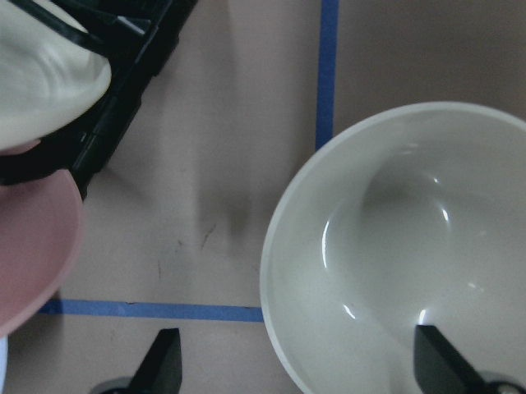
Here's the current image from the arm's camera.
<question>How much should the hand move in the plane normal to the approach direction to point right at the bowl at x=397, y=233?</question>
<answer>Right: 67 millimeters; up: 28 millimeters</answer>
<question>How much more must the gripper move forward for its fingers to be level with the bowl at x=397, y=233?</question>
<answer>75 millimeters</answer>
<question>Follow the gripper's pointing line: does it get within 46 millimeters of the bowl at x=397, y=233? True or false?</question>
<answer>False</answer>
